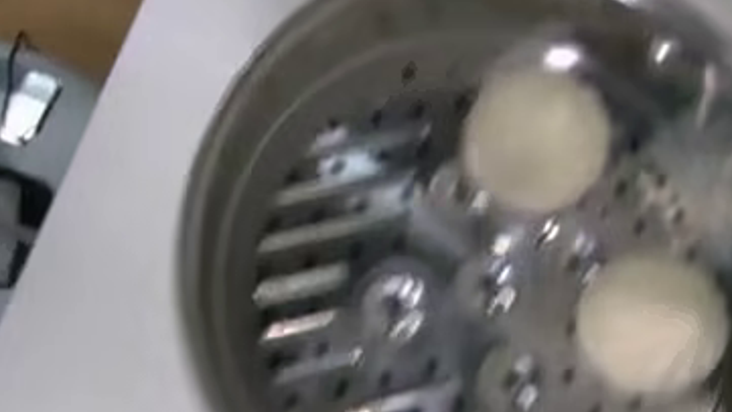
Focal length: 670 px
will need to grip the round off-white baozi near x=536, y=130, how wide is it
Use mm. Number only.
75
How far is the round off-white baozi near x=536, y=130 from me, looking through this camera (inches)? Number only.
13.1
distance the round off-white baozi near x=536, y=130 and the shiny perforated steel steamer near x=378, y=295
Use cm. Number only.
11.6
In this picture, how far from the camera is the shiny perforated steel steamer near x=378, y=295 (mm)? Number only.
354
